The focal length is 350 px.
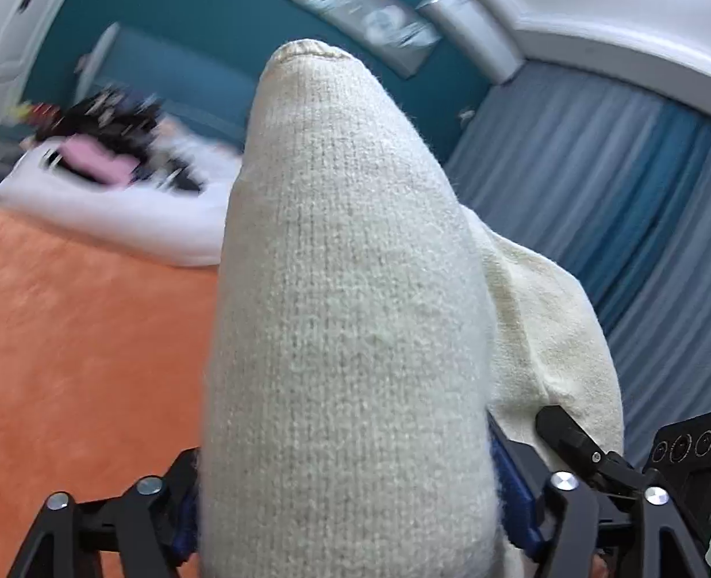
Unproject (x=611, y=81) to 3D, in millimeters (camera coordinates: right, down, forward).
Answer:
(1608, -1364, 1511)

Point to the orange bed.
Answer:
(39,357)

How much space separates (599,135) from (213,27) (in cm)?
217.0

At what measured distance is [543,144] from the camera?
6.150 ft

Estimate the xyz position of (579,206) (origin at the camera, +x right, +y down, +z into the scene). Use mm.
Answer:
(1217, -477, 1626)

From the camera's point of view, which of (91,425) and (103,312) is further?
(103,312)

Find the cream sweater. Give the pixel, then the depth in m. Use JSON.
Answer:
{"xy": [344, 345], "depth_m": 0.078}

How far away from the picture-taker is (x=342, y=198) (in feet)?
0.32

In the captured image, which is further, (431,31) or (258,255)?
(431,31)

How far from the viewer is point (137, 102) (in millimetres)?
946

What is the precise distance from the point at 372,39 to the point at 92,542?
2.35 metres

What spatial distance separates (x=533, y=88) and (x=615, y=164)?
0.91 meters

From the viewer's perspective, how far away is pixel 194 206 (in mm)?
962

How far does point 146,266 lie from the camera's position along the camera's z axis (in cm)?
83.2

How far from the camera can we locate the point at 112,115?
0.89m

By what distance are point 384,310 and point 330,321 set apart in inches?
0.52

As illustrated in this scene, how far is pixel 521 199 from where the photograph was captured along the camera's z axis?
76.13 inches

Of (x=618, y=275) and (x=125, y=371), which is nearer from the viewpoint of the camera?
(x=125, y=371)

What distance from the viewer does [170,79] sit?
4.392ft
